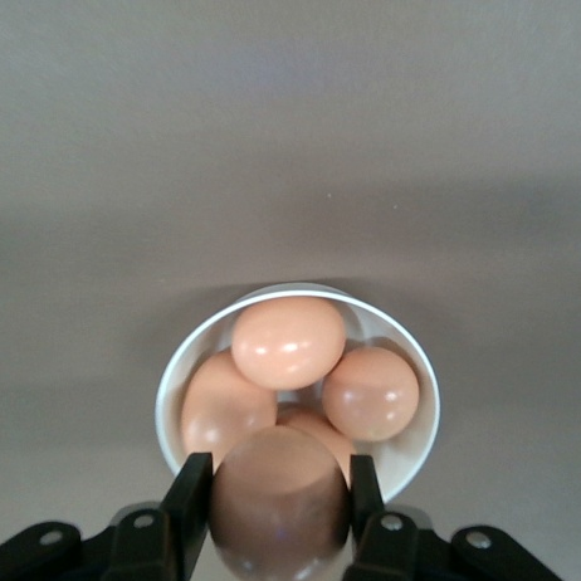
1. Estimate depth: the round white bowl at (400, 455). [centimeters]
22.3 cm
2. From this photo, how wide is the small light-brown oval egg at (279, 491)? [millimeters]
39 mm
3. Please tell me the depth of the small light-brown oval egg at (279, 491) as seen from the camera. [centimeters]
12.8 cm
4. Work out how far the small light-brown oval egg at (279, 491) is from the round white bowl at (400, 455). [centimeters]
10.8 cm
